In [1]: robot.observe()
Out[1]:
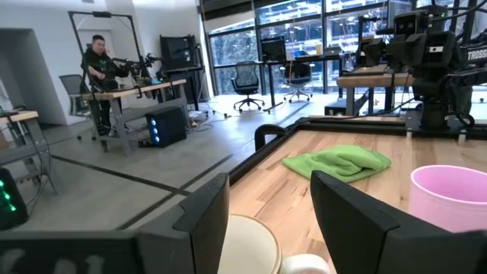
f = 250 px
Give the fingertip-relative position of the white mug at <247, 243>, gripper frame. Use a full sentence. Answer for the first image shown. I can touch the white mug at <247, 243> with my fingertips by moving 9 millimetres to the left, 86 millimetres down and 55 millimetres forward.
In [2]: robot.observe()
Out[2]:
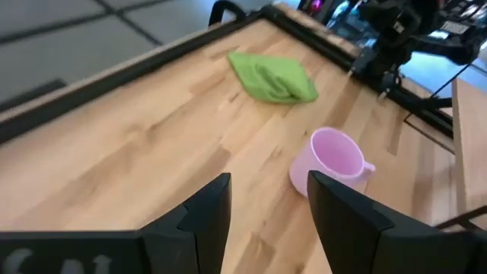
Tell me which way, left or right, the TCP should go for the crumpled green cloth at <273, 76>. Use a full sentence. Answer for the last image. To line up with the crumpled green cloth at <273, 76>, the gripper must shift right.
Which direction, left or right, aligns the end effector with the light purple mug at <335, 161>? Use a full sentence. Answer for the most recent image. The side of the gripper that the light purple mug at <335, 161> is on is the right.
